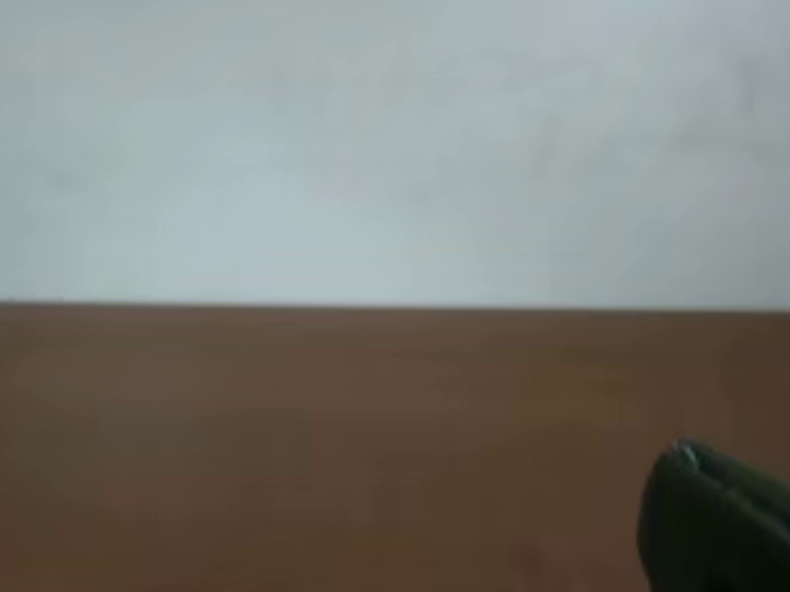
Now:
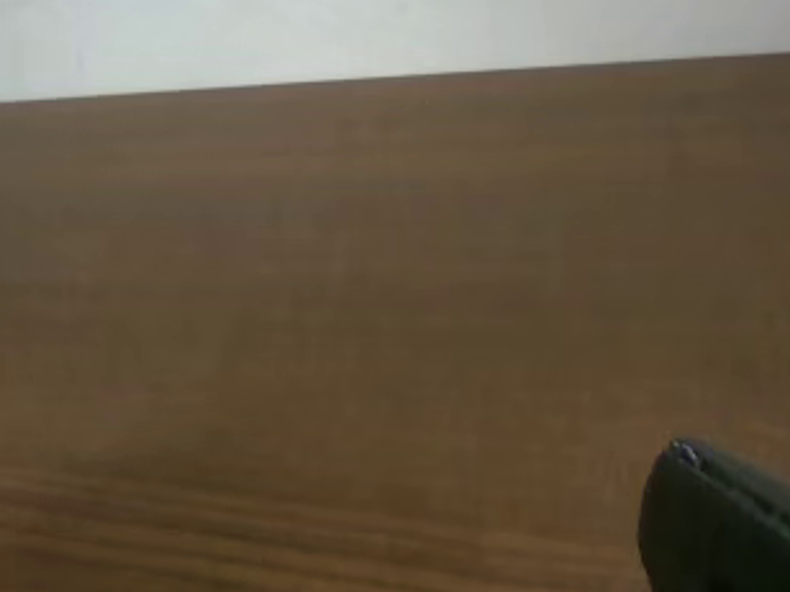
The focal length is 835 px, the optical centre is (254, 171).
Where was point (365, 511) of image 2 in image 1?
out of view
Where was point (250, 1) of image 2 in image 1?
[280, 231]
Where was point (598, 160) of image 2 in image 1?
[595, 415]
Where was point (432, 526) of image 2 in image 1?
out of view
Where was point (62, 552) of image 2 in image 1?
out of view
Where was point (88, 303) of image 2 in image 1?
[124, 532]
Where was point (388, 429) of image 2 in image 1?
out of view
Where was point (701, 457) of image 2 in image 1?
on the gripper
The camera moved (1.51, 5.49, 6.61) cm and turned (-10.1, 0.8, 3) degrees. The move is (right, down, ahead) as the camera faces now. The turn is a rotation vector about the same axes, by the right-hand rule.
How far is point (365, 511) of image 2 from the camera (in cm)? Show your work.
Match in image 1: out of view, so can't triangulate
Depth by eye: about 29.8 cm
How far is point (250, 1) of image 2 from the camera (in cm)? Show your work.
Match in image 1: (280, 231)
Lens distortion: small
With the camera's turn undone = (280, 231) rotated by (10.1, -0.8, -3) degrees = (268, 82)
Shift in y = 82 - 1 = 81 px
Pixels from centre = 82 - 171 = -89 px
Depth = (focal length * move down - pixels from centre * move ahead) / shift = (835 * 5.49 - (-89) * 6.61) / 81 = (4584.15 - (-588.29)) / 81 = 5172.44 / 81 = 63.9 cm
